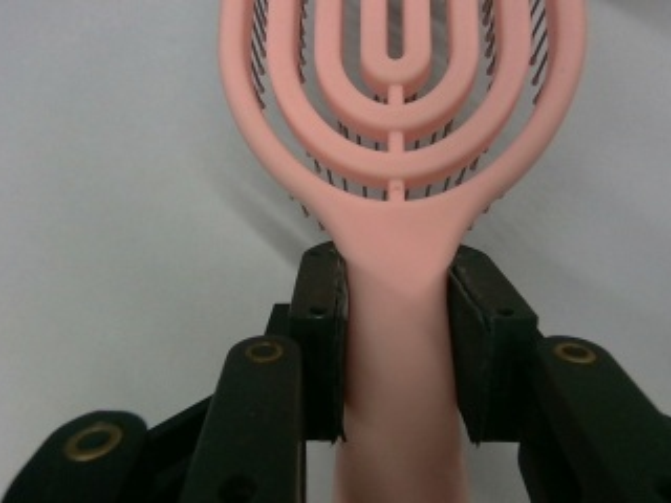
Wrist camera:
(1) 4.3 inches: is the spot at column 66, row 191 farther than that from the camera?
Solution: Yes
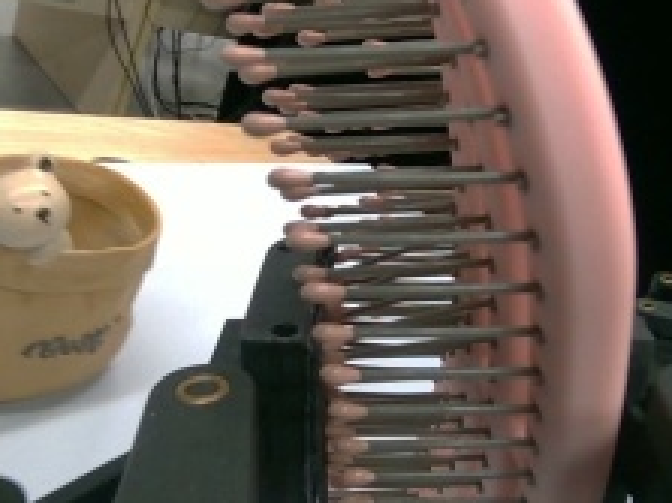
(2) 1.9 inches: is the spot at column 631, row 350 farther than that from the camera?
Solution: Yes
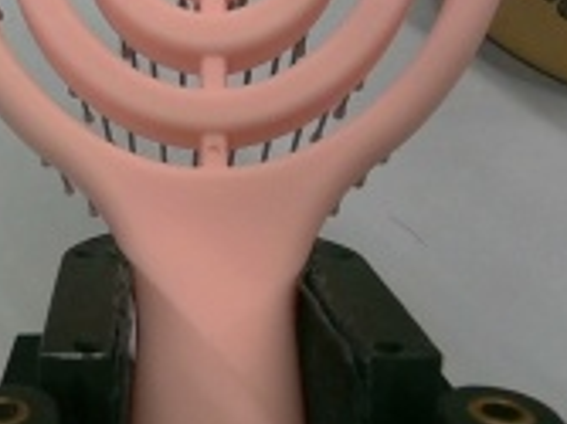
(3) 4 inches: is the spot at column 565, row 249 farther than that from the camera?
Solution: Yes
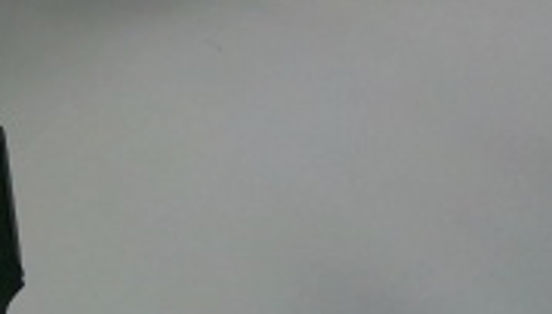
(4) 20 inches: is the spot at column 134, row 103 farther than that from the camera?
Solution: No
